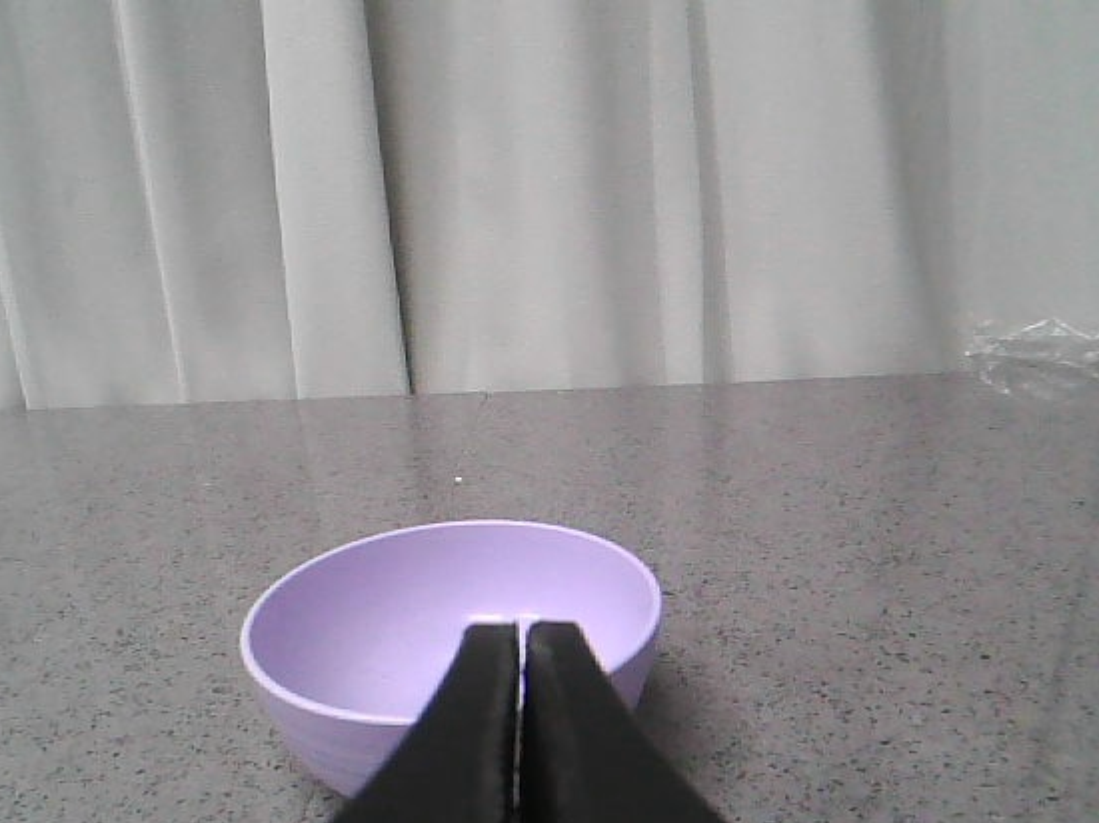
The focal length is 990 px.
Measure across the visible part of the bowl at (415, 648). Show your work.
Physical size ~ 12.9 cm
Edges: (260, 698), (652, 573)
Apparent size = sqrt((652 - 260)**2 + (698 - 573)**2) = 411 px
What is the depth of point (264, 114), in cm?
75.6
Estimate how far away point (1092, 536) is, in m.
0.467
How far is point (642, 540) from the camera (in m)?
0.493
